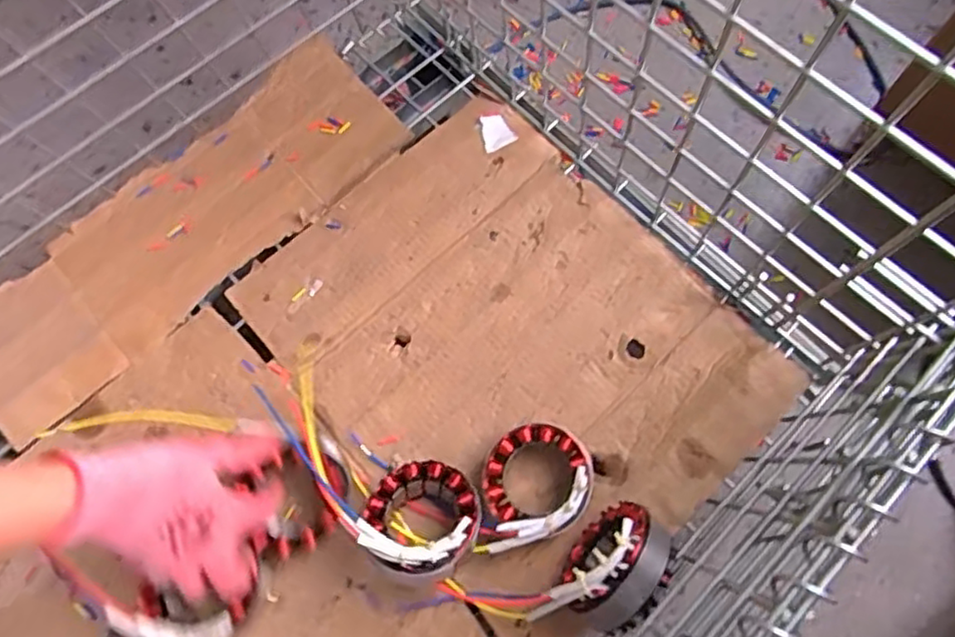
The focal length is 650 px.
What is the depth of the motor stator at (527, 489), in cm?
53.2
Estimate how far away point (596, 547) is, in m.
0.458
